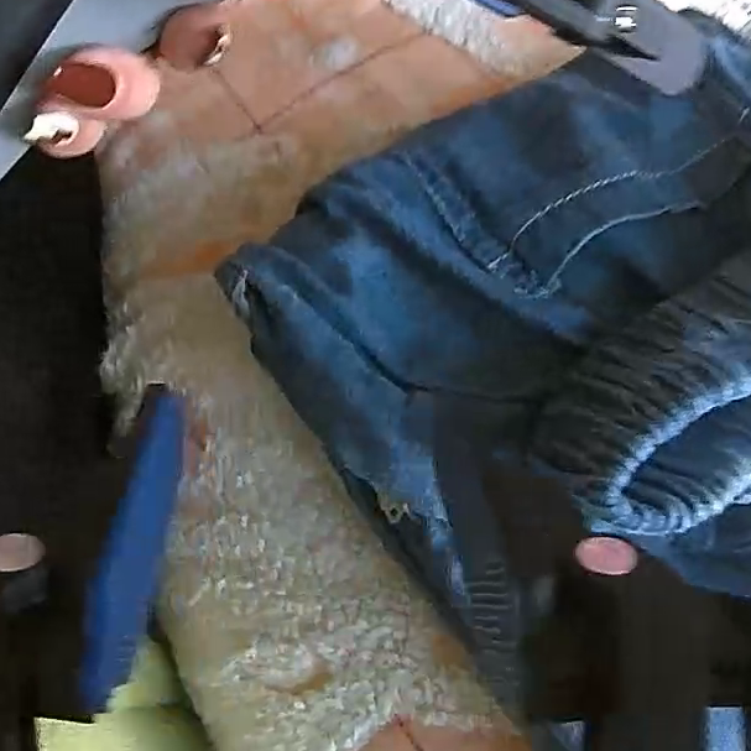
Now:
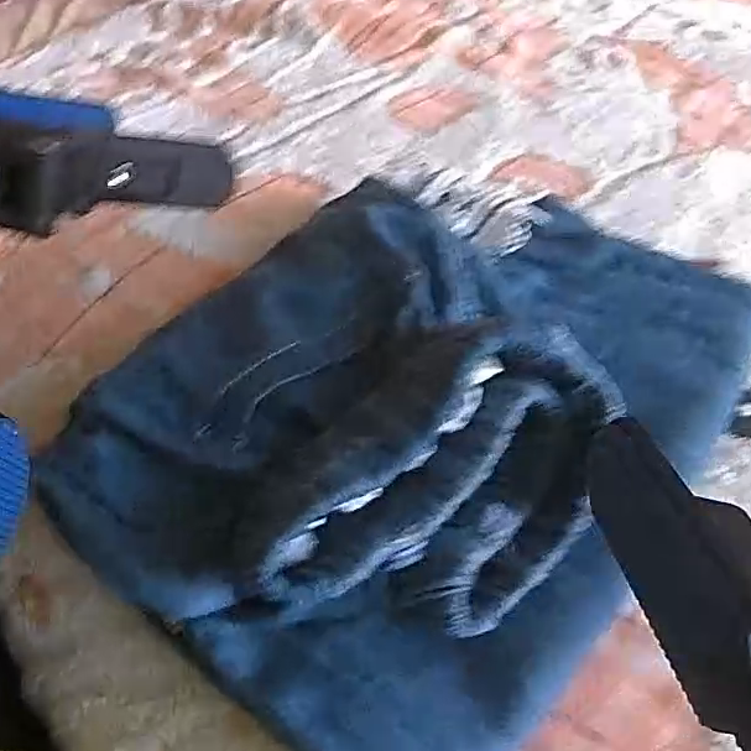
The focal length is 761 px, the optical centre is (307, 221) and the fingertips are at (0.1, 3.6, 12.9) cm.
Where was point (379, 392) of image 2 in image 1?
[739, 263]
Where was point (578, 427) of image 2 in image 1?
out of view
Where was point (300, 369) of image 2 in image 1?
[634, 209]
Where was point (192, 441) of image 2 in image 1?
[486, 272]
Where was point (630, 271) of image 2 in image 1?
out of view
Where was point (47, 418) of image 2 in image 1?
[258, 208]
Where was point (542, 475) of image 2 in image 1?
out of view
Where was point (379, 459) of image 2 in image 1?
out of view
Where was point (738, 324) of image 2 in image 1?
out of view
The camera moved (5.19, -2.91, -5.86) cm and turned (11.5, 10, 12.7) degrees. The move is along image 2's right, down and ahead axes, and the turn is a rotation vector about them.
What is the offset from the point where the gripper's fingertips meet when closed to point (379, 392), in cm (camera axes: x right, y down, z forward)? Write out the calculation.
Match in image 1: (739, 263)
Lens distortion: too large to triangulate
Depth ≈ 21.4 cm
Right of the camera = (x - centre x) · depth / focal length = (379 - 307) · 21.4 / 761 = 2.0 cm
Down from the camera = (y - centre y) · depth / focal length = (392 - 221) · 21.4 / 761 = 4.8 cm
Offset = (right, down, depth) - fingertips = (2.0, 4.8, 21.4) - (0.1, 3.6, 12.9) = (1.9, 1.2, 8.5) cm
Between the fingers? no
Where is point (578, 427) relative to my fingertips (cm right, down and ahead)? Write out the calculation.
Match in image 1: out of view, so can't triangulate
Depth ≈ 21.7 cm
Right of the camera ≈ 8.3 cm
Down from the camera ≈ 6.3 cm
Offset = (right, down, depth) - fingertips = (8.3, 6.3, 21.7) - (0.1, 3.6, 12.9) = (8.2, 2.7, 8.8) cm
Between the fingers? no
